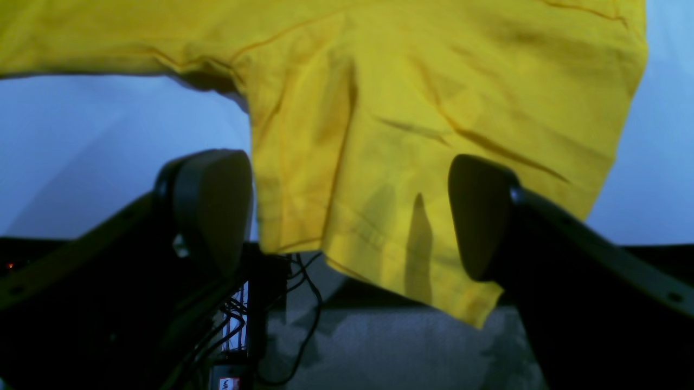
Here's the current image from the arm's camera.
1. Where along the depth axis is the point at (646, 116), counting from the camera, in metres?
0.169 m
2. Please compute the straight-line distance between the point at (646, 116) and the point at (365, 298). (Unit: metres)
0.766 m
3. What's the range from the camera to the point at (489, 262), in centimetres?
7.6 cm
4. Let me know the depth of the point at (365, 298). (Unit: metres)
0.844 m
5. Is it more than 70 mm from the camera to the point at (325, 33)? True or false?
true
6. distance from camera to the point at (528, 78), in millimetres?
148 mm
